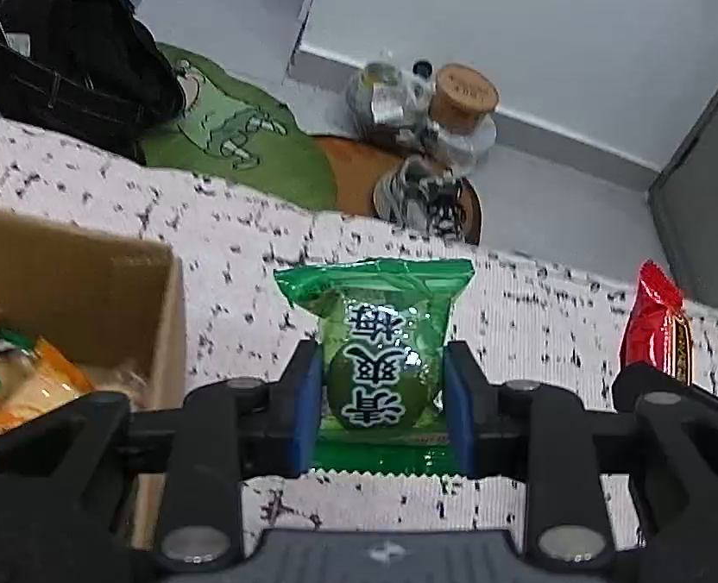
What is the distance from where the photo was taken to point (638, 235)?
1.396 metres

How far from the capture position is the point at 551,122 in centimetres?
140.3

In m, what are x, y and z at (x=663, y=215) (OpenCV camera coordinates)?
(0.737, -0.169, 1.429)

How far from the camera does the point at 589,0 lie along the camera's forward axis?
1169 mm

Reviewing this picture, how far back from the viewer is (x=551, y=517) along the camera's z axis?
2.71 inches

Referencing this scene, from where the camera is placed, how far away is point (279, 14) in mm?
1511

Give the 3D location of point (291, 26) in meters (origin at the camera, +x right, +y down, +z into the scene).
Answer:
(-0.173, -0.651, 1.488)

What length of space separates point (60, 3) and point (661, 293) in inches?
40.89

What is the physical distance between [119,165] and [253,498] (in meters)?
0.234

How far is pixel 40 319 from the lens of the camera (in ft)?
0.925

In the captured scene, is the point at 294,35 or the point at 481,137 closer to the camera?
the point at 481,137

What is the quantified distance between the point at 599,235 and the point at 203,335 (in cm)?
118.1

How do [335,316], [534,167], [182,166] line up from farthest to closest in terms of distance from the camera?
[534,167] > [182,166] > [335,316]

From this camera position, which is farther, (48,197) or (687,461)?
(48,197)

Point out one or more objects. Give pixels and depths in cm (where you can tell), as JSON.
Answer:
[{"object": "green mat", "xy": [235, 137], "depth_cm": 116.7}, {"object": "black bag", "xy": [63, 59], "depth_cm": 88.6}, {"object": "green plum candy packet", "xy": [377, 344], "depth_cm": 14.4}, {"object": "white patterned cover", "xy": [564, 317], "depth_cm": 41.4}, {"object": "open cardboard box", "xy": [150, 300]}]

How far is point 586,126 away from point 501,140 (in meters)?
0.207

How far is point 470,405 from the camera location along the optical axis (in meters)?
0.111

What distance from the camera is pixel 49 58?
860mm
